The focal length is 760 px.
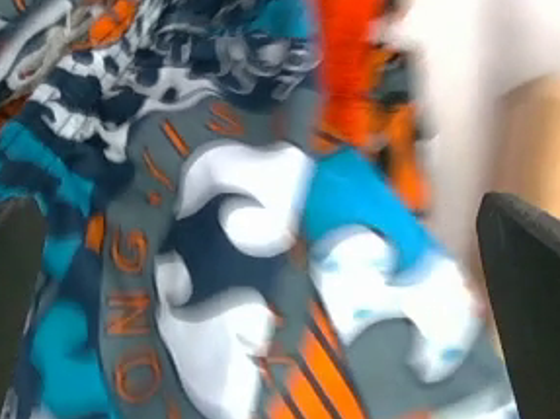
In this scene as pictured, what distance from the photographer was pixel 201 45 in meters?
0.348

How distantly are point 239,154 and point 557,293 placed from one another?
0.191m

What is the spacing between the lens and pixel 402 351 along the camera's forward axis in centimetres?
31.5

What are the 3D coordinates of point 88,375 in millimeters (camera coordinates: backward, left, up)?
(-308, 76, -65)

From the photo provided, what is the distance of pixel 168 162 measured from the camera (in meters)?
0.305

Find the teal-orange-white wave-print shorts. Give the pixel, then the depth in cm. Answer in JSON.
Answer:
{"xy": [203, 154], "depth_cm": 29.6}

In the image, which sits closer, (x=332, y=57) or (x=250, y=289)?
(x=250, y=289)

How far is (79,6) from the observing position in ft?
1.082

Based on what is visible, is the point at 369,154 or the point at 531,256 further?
the point at 369,154

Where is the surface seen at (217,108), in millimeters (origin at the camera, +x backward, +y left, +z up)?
(-309, 26, 42)

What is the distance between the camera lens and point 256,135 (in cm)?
29.7

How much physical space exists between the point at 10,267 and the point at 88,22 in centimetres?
23.0

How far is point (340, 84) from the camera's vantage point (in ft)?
1.206

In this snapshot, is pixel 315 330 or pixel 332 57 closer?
pixel 315 330

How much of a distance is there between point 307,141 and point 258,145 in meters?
0.020

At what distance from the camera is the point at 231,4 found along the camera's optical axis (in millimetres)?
365

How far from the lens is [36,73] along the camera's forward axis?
1.073ft

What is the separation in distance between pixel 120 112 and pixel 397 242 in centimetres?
13.1
